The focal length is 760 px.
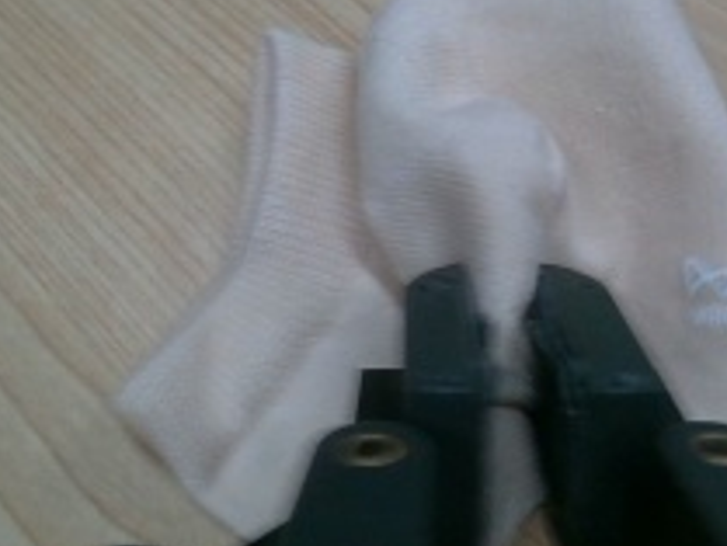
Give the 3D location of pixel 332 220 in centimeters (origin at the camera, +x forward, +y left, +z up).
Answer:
(10.1, 0.4, 0.7)

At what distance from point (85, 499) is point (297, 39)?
3.42 inches

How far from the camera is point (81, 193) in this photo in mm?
135

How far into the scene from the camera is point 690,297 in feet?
0.29

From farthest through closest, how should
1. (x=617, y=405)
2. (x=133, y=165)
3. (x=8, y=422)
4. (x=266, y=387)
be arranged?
(x=133, y=165) → (x=8, y=422) → (x=266, y=387) → (x=617, y=405)

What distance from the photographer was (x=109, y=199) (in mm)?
134

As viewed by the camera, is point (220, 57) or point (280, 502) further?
point (220, 57)

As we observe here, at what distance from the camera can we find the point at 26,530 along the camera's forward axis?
10.8 cm

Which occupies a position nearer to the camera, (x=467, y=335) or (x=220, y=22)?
(x=467, y=335)

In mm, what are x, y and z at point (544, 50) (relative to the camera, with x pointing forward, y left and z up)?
(100, -24, 30)

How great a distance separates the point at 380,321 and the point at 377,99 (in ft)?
0.10

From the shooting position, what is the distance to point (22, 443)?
0.11 metres

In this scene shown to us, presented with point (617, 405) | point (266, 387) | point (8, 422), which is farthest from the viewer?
point (8, 422)

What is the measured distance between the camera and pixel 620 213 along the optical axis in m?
0.09

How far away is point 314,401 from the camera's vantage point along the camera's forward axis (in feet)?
0.30

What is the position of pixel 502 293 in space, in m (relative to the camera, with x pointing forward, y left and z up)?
(0.088, -0.017, -0.002)

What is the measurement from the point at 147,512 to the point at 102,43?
0.307 feet

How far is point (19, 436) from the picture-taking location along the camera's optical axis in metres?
0.11

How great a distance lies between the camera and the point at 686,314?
0.293 ft

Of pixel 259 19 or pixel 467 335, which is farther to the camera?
pixel 259 19

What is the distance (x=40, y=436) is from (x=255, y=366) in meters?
0.04

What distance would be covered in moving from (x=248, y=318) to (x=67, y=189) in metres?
0.06
